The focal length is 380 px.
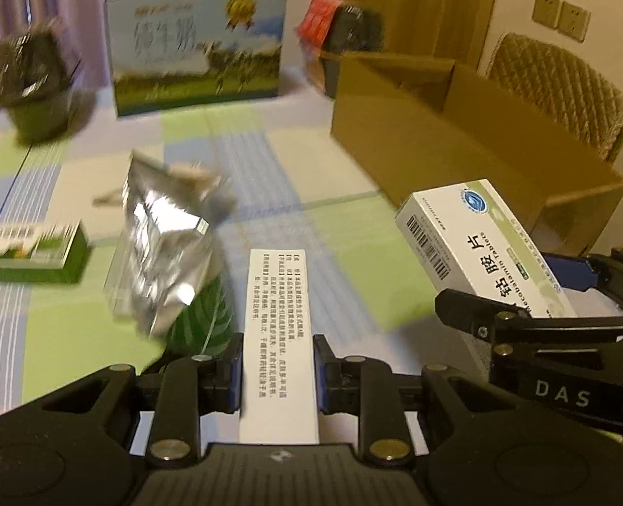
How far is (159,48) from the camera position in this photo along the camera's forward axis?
459 millimetres

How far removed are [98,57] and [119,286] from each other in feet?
4.413

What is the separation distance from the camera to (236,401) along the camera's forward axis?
103mm

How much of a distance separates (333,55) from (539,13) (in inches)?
25.79

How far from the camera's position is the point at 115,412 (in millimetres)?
70

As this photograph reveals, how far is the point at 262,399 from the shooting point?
0.378 feet

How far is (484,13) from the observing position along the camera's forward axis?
2.694ft

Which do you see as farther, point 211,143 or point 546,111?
point 546,111

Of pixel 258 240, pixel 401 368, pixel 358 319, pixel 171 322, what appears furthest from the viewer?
pixel 258 240

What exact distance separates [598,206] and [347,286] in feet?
0.896

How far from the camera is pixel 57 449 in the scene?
5.0 centimetres

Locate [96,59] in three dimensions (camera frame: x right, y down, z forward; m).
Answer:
(-0.828, -0.767, 1.158)

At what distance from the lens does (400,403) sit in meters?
0.078

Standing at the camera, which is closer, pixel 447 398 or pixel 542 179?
pixel 447 398

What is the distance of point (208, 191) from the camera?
35.0cm

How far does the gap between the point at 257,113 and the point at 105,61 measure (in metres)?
1.109

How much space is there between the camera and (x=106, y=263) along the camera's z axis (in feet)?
1.031

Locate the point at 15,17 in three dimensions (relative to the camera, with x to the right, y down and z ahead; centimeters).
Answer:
(-104.6, -86.1, 82.8)

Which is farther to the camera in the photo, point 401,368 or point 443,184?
point 443,184

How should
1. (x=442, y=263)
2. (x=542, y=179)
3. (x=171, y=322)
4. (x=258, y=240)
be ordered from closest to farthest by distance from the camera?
(x=442, y=263), (x=171, y=322), (x=258, y=240), (x=542, y=179)

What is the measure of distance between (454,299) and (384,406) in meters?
0.104

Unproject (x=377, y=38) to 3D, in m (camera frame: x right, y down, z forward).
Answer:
(0.116, -0.356, 0.548)

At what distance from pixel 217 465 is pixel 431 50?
3.389 feet
